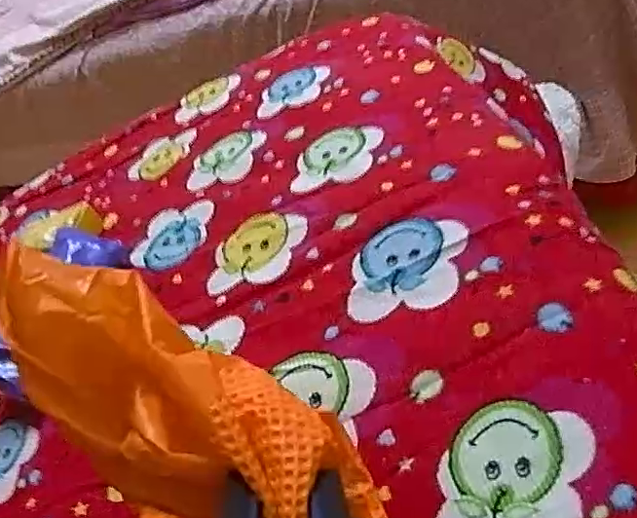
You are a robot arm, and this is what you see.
The orange waffle-weave cloth @ column 286, row 489 is at a depth of 10.4 centimetres.
The glossy crinkled orange plastic bag @ column 101, row 362 is at a depth of 12.2 centimetres.
Point column 418, row 81 is at a depth of 25.3 centimetres.
Point column 118, row 410 is at a depth of 12.1 centimetres.
